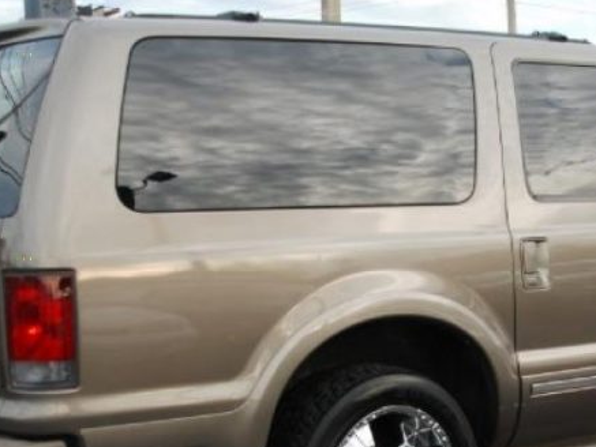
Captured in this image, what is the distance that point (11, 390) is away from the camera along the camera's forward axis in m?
3.47

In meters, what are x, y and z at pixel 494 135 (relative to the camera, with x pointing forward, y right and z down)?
(4.45, 0.74, -0.33)

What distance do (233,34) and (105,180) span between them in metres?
0.75

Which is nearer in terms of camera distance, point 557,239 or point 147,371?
point 147,371

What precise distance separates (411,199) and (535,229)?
541mm

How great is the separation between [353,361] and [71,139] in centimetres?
125

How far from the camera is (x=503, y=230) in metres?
4.31

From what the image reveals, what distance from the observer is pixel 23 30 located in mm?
4053

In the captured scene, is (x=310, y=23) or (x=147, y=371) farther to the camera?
(x=310, y=23)

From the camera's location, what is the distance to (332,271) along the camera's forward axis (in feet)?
12.8

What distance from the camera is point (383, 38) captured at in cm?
436

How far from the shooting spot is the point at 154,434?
139 inches

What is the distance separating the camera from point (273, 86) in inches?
158

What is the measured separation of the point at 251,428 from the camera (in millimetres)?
3678

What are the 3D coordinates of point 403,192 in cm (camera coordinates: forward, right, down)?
(417, 37, -11)

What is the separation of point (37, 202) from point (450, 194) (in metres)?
1.50

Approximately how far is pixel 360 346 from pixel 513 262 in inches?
25.7

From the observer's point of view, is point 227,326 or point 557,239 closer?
point 227,326

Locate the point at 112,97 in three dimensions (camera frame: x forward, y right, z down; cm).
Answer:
(372, -56, -39)

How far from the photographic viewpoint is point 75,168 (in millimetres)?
3577

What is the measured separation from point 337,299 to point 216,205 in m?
0.50
